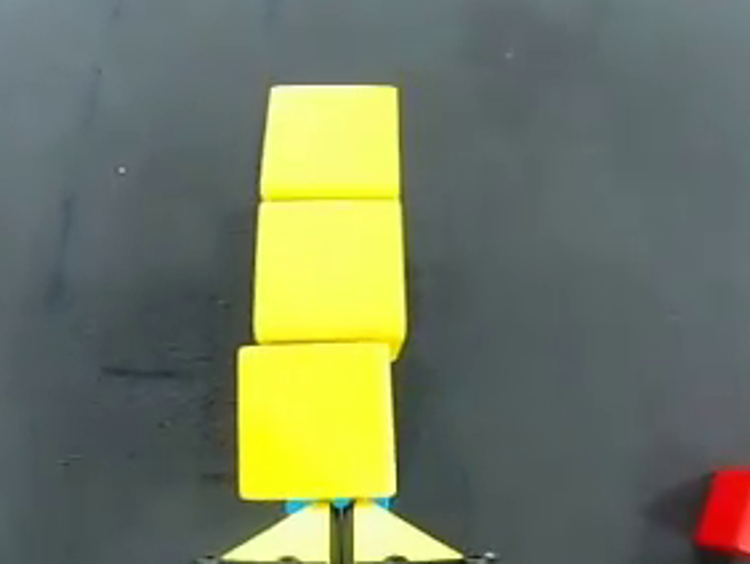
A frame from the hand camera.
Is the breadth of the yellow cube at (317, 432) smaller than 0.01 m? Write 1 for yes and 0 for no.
0
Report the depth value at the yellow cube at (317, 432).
105 mm
